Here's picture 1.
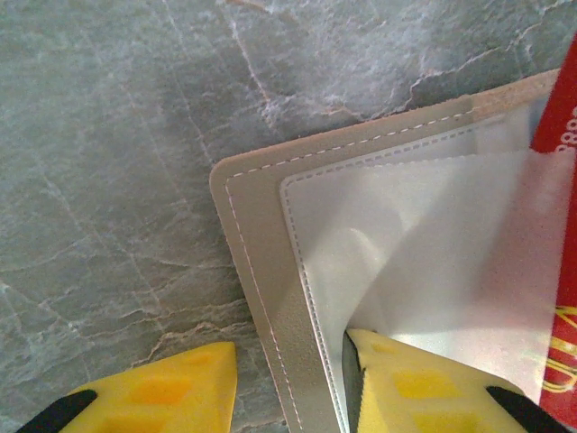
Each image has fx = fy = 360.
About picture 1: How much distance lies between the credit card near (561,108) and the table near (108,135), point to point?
The segment joining the credit card near (561,108) and the table near (108,135) has a length of 10.9 cm.

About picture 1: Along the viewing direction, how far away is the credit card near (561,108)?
From the lens, the credit card near (561,108) is about 8.8 cm away.

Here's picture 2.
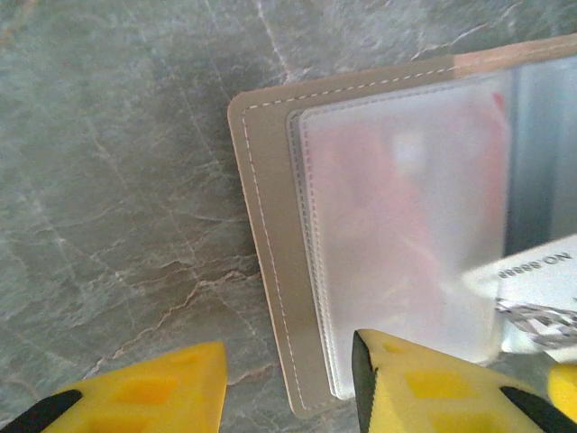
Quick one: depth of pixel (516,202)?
The range from the camera to pixel (516,202) is 10.7 cm.

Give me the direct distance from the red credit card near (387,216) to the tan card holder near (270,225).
Straight-line distance, the red credit card near (387,216) to the tan card holder near (270,225): 3.3 cm.

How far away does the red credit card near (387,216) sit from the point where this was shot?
The red credit card near (387,216) appears at a camera distance of 10.0 cm.

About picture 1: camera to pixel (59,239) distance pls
The estimated depth of pixel (59,239) from the camera is 8.0 cm.

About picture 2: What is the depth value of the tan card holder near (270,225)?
The distance from the camera to the tan card holder near (270,225) is 10.2 cm.

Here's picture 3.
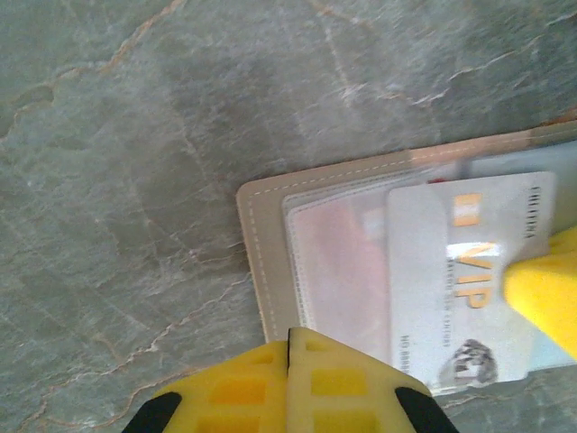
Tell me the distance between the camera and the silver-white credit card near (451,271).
The range from the camera to the silver-white credit card near (451,271) is 12.4 cm.

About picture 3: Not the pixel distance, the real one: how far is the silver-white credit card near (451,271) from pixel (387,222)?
The segment joining the silver-white credit card near (451,271) and pixel (387,222) has a length of 3.0 cm.

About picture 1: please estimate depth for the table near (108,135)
The camera is separated from the table near (108,135) by 7.6 cm.

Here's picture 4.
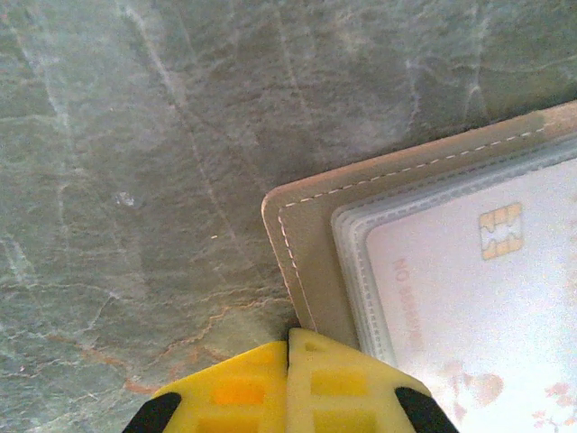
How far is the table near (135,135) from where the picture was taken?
The camera is separated from the table near (135,135) by 6.7 cm.

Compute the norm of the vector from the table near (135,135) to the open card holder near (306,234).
The 3D distance between the table near (135,135) and the open card holder near (306,234) comes to 4.0 cm.

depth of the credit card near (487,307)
Judging by eye, the credit card near (487,307) is 8.3 cm from the camera.

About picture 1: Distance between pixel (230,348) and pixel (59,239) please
distance from pixel (230,348) to pixel (59,239) is roughly 4.7 cm

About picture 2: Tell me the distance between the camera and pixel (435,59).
The distance between the camera and pixel (435,59) comes out to 9.6 cm.

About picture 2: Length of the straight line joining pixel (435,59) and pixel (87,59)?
Pixel (87,59) lies at a distance from pixel (435,59) of about 8.8 cm.

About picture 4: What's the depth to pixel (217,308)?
Seen from the camera, pixel (217,308) lies at a depth of 8.6 cm.

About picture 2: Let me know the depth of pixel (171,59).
Looking through the camera, pixel (171,59) is about 8.5 cm away.

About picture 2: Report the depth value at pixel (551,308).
The camera sees pixel (551,308) at a depth of 10.2 cm.

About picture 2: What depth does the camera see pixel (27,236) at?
Pixel (27,236) is at a depth of 9.1 cm.

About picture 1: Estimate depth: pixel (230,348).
Measured from the camera, pixel (230,348) is 8.6 cm away.

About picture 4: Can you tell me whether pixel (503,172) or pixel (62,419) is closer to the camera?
Between pixel (503,172) and pixel (62,419), the one closer to the camera is pixel (503,172).

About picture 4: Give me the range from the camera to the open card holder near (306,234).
From the lens, the open card holder near (306,234) is about 7.9 cm away.

